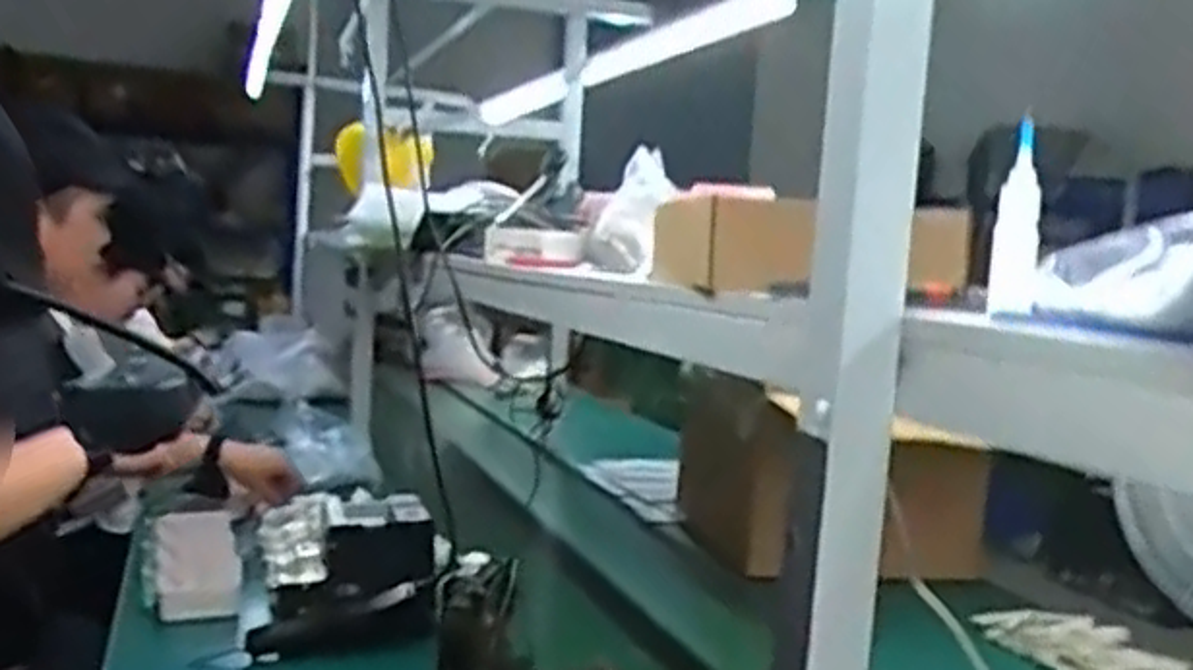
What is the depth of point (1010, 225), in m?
0.658
